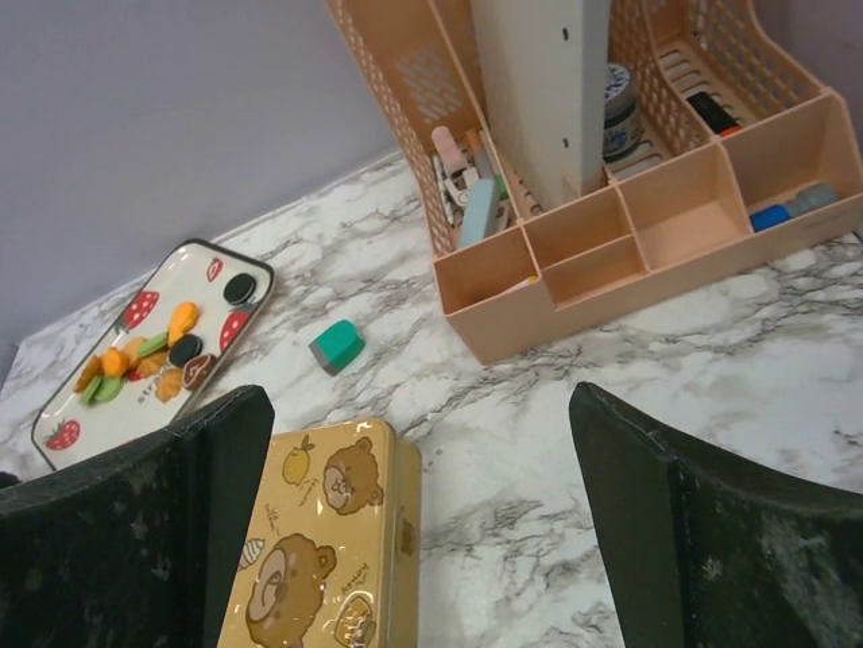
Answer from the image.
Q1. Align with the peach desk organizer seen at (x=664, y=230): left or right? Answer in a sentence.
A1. In this image, the peach desk organizer seen at (x=664, y=230) sits on the gripper's right.

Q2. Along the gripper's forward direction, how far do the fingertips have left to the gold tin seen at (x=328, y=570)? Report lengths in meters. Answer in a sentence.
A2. The approach depth from the fingertips to the gold tin seen at (x=328, y=570) is about 0.032 meters.

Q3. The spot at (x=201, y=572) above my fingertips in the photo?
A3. No.

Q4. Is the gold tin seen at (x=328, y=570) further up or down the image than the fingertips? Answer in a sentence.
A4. The gold tin seen at (x=328, y=570) is further down in the image.

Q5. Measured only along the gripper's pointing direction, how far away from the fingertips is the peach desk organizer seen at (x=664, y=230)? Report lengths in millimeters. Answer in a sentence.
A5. The forward distance from the fingertips along the gripper's axis to the peach desk organizer seen at (x=664, y=230) is 276 millimeters.

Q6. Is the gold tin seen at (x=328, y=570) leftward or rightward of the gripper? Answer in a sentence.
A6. Compared with the jaws, the gold tin seen at (x=328, y=570) is off to the left.

